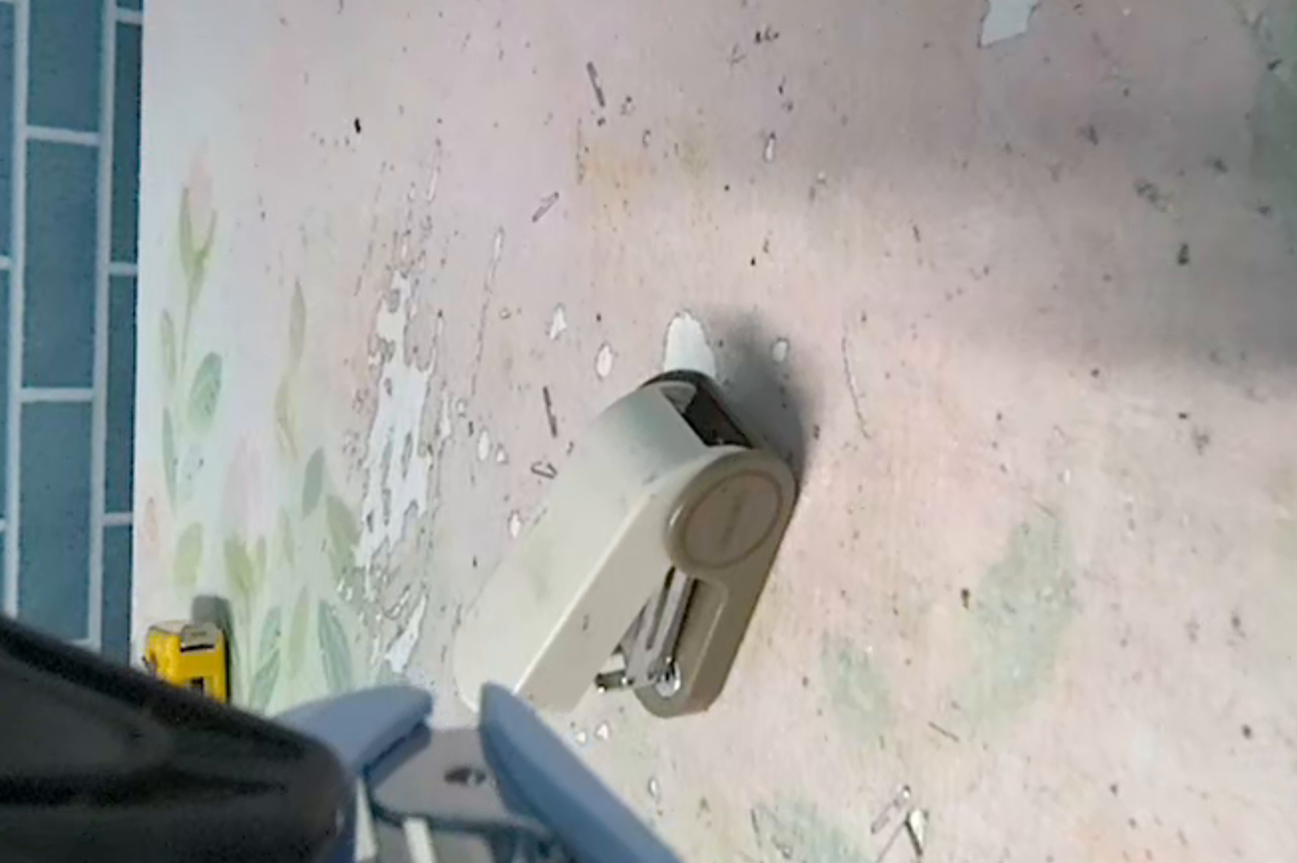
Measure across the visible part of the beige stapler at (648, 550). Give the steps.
Actual size ~ 4.5 cm
Opposite edges: (553, 490), (753, 616)
Apparent size = sqrt((753 - 553)**2 + (616 - 490)**2) = 236 px
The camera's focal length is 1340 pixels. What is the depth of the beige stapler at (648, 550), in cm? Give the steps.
Depth = focal length * actual size / apparent size = 1340 * 4.5 / 236 = 25.6 cm
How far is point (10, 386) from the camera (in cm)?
68.8
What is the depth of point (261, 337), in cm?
50.5
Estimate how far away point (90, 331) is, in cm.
70.8
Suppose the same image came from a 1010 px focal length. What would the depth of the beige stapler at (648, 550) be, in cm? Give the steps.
Depth = focal length * actual size / apparent size = 1010 * 4.5 / 236 = 19.3 cm
